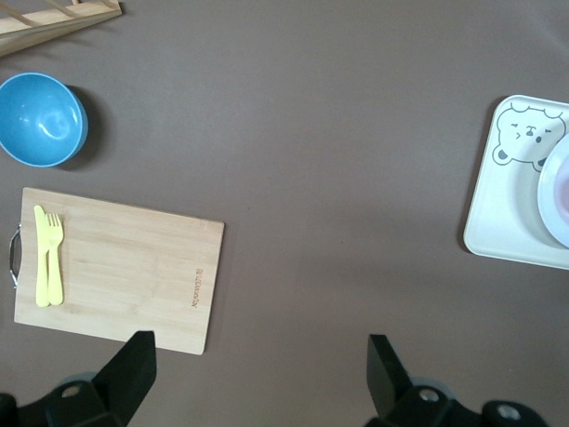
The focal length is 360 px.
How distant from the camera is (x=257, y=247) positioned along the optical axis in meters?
0.61

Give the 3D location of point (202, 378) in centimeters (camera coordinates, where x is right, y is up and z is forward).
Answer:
(-14.9, -29.7, 64.3)

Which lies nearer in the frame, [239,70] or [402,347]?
[239,70]

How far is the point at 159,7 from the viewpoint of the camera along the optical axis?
1.817 feet

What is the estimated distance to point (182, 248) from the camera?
0.59 metres

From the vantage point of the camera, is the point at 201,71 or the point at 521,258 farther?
the point at 521,258

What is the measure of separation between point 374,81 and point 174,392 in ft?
2.10

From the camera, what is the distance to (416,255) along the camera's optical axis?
0.62m

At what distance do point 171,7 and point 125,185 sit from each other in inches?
11.30

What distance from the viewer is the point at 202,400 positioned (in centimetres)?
64.9

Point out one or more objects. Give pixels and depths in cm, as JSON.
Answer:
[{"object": "plate", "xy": [555, 185], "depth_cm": 59.6}]

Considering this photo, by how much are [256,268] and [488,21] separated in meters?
0.54

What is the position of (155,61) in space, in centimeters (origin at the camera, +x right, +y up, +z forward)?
(-20.2, 23.8, 56.5)

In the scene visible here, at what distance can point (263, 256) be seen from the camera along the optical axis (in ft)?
2.01

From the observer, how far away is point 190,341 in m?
0.62

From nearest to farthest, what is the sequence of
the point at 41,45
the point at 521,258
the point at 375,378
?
1. the point at 375,378
2. the point at 41,45
3. the point at 521,258

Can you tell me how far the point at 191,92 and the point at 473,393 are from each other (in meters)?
0.73

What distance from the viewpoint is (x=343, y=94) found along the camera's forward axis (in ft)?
1.89
